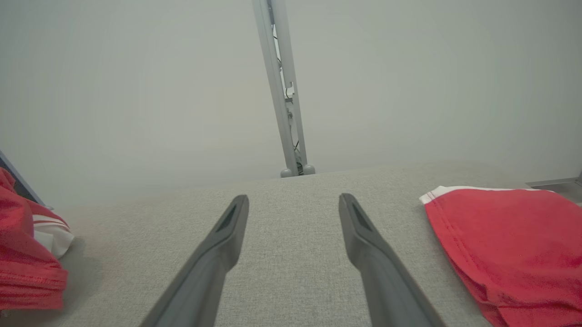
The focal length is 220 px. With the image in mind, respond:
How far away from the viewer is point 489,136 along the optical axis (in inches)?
26.18

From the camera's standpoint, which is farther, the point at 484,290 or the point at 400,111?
the point at 400,111

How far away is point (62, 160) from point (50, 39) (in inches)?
15.07

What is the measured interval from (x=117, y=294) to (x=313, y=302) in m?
0.22

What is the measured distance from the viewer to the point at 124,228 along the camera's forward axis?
14.48 inches

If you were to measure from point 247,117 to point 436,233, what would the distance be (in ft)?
1.86

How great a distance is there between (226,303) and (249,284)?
1.09 inches

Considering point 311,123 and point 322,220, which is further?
point 311,123

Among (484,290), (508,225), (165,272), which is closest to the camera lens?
(484,290)

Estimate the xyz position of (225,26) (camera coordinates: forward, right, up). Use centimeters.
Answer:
(55.0, -16.0, 38.4)

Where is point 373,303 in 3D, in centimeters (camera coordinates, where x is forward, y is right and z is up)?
(6.7, 2.5, -3.7)

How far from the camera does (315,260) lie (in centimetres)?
24.7

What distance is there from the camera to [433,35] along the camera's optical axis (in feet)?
1.77

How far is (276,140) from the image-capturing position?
0.70m

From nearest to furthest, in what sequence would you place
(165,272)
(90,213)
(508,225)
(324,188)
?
(508,225), (165,272), (324,188), (90,213)

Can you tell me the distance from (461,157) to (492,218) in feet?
1.97

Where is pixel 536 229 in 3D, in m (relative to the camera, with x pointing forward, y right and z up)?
(0.205, 0.238, -0.047)

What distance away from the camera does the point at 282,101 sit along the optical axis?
2.113 feet

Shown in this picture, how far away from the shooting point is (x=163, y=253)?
11.65 inches

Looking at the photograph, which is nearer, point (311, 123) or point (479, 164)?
point (479, 164)

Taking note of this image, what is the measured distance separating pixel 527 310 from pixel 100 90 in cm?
94.0

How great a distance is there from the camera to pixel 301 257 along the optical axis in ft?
0.83

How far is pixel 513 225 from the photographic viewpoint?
0.696 ft
